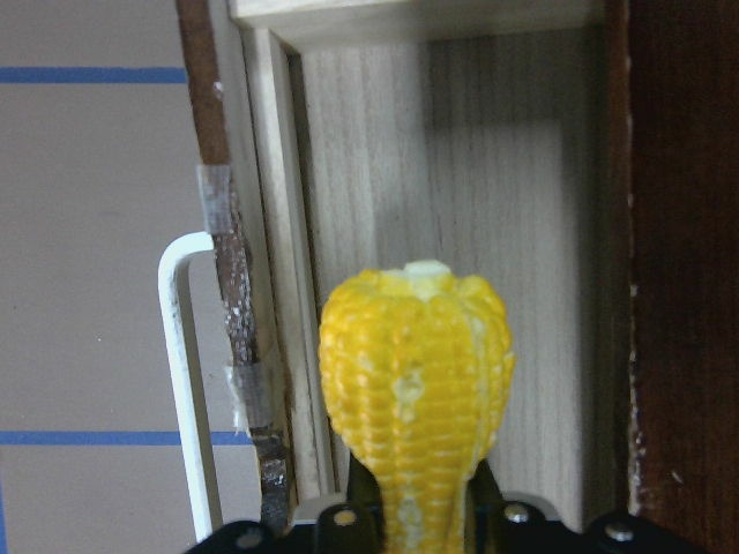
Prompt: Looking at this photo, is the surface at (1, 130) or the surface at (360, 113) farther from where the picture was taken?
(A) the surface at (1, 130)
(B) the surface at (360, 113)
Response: A

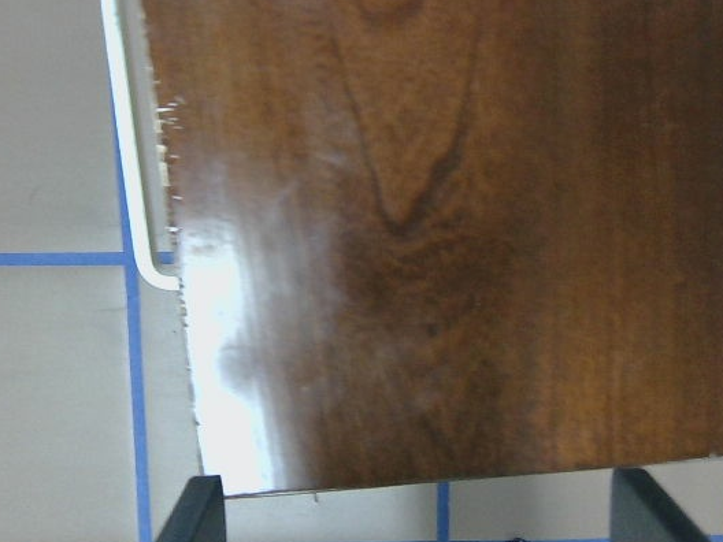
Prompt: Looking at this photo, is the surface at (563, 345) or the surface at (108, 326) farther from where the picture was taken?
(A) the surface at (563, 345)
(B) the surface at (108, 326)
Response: B

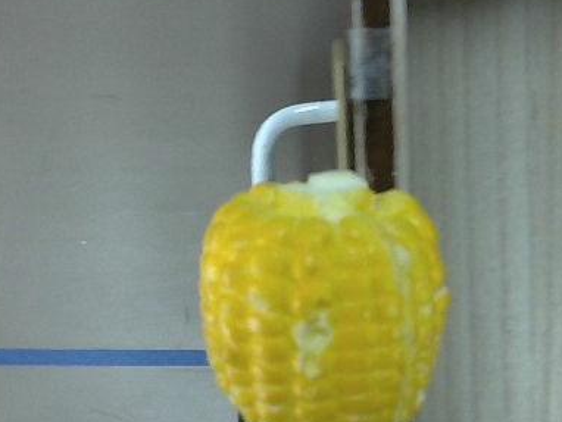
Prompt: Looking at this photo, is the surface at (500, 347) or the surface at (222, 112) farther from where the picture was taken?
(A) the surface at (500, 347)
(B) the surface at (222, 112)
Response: B

